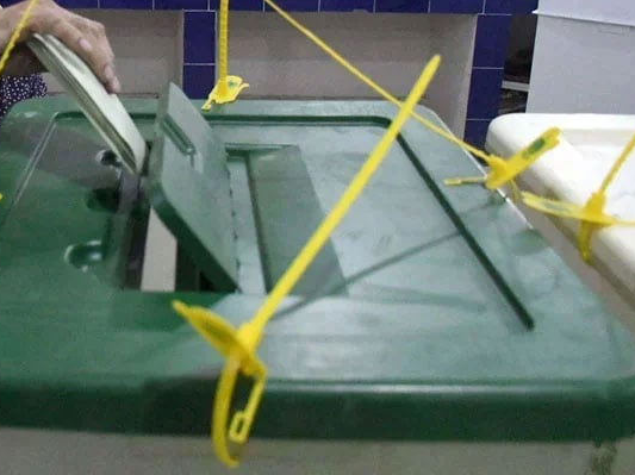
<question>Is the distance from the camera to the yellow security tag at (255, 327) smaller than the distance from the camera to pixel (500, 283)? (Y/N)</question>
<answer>Y</answer>
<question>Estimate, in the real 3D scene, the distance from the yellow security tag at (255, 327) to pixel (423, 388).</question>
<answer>Best guess: 10.2 cm.</answer>
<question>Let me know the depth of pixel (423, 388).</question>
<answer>Its depth is about 74.2 cm.</answer>
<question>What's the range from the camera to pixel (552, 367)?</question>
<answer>75.7 cm.</answer>
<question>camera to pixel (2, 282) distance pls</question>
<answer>Estimated at 82.9 cm.</answer>
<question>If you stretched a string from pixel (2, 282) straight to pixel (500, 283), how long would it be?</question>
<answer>They're about 30.9 cm apart.</answer>
